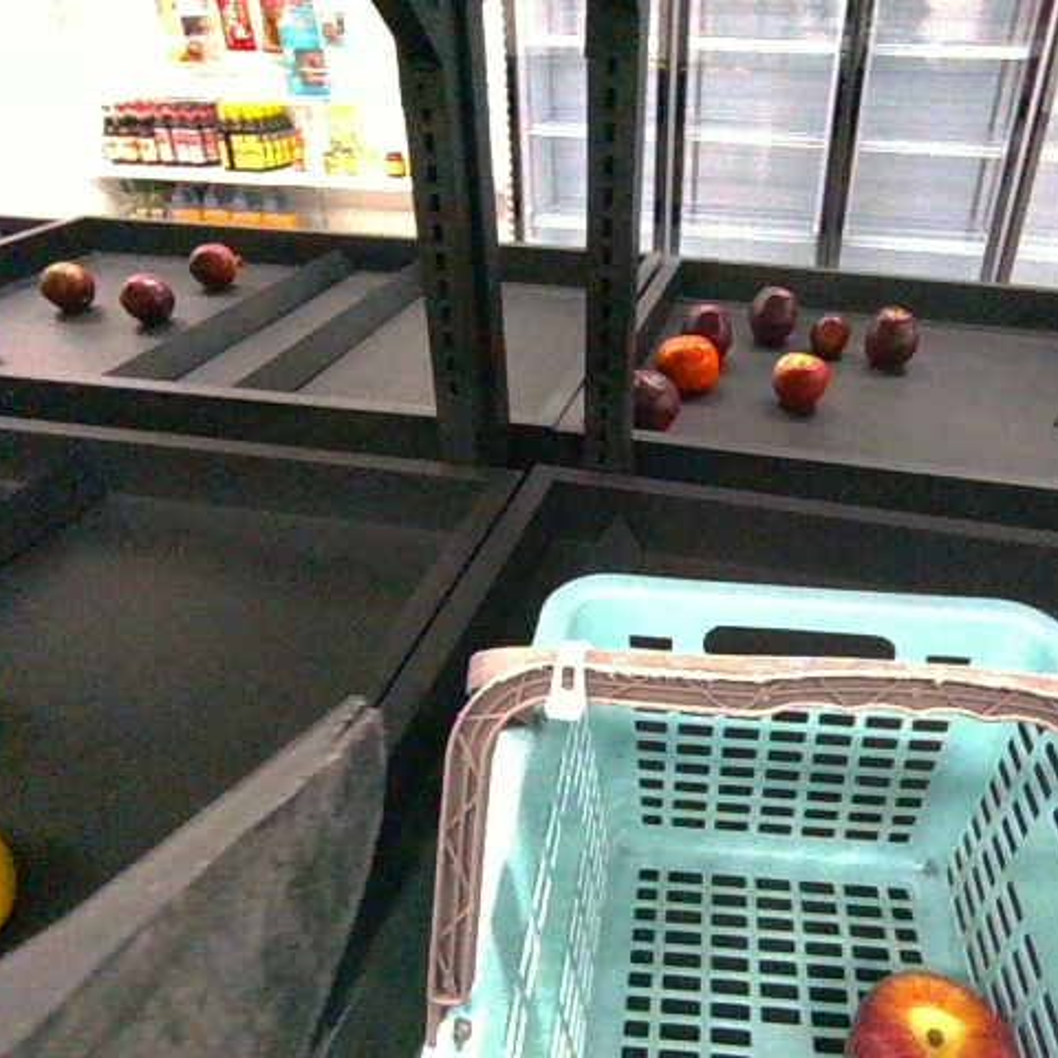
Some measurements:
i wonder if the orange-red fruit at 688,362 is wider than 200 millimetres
no

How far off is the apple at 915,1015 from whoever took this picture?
422 millimetres

